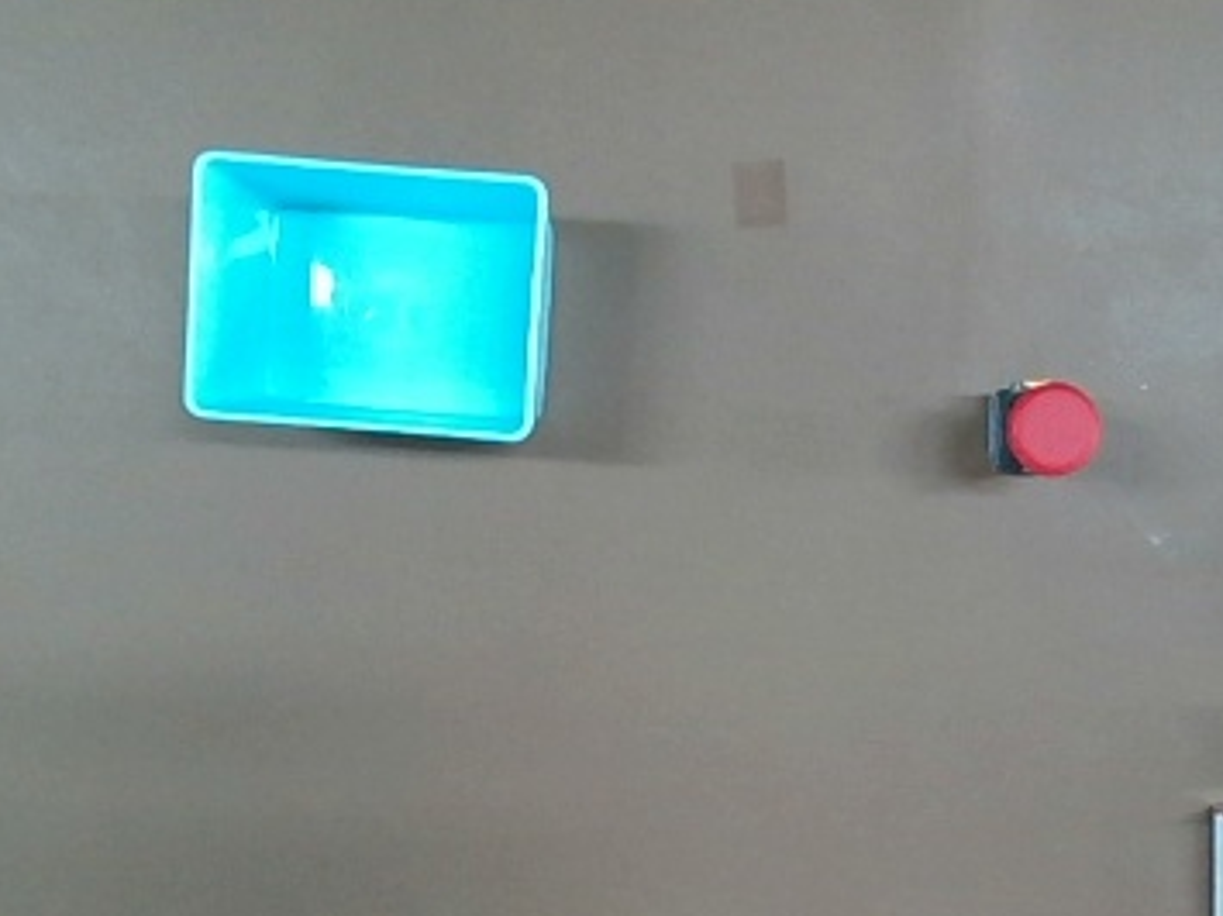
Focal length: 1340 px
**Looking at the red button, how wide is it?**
1.5 inches

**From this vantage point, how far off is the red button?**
21.7 inches

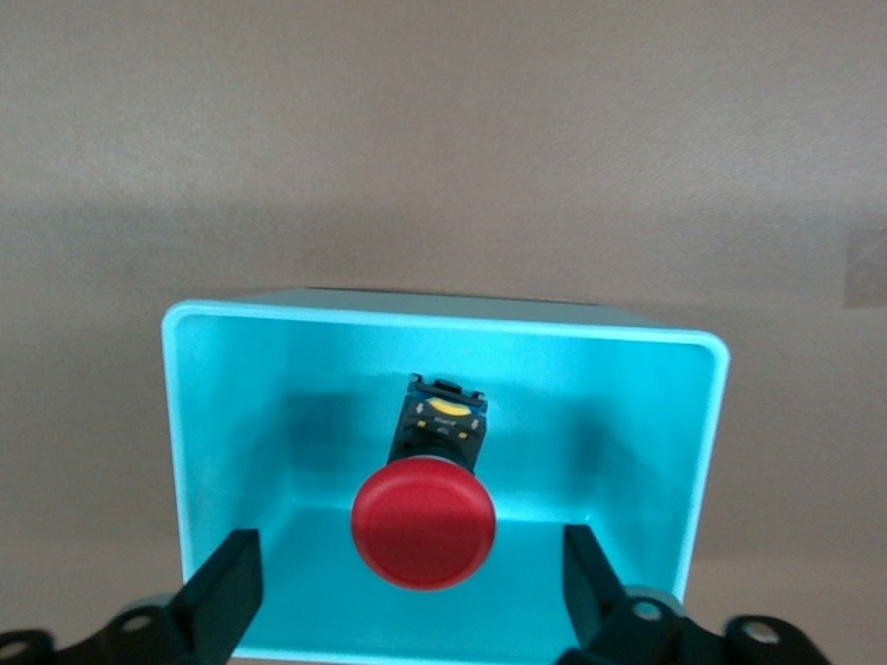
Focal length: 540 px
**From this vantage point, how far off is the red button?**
5.5 inches

